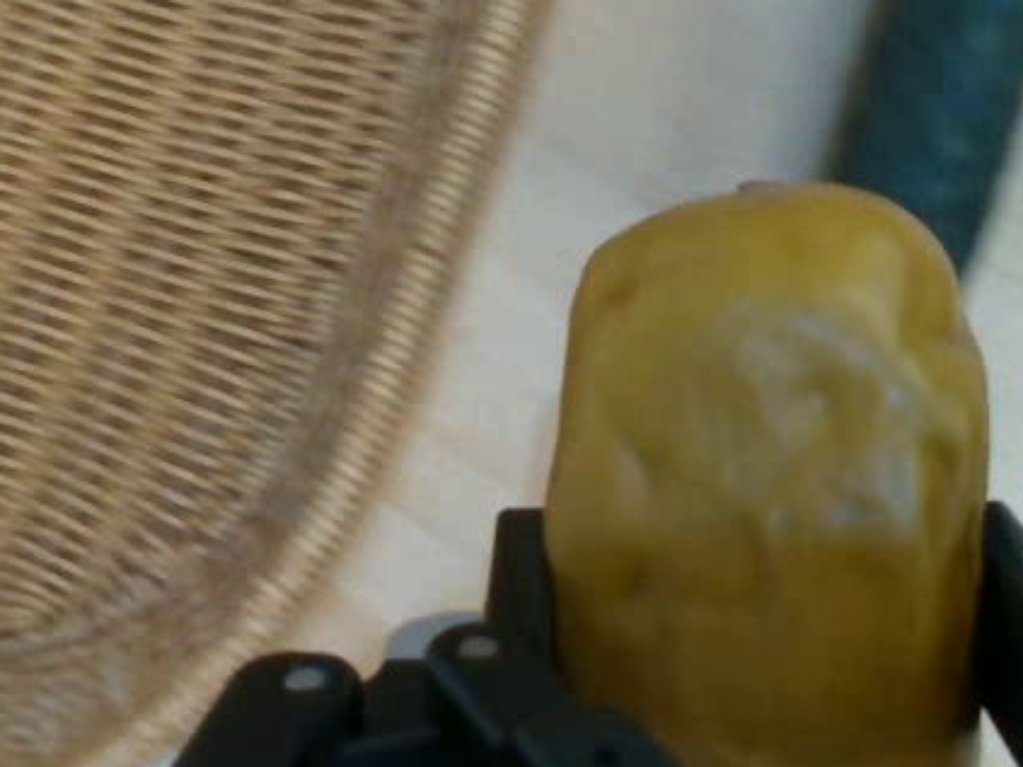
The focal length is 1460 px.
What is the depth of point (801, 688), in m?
0.152
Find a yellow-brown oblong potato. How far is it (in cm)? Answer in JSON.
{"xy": [765, 482], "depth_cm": 14.8}
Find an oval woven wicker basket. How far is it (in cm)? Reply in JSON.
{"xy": [117, 54], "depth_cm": 39.7}
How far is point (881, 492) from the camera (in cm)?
14.8
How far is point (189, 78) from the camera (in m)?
0.392
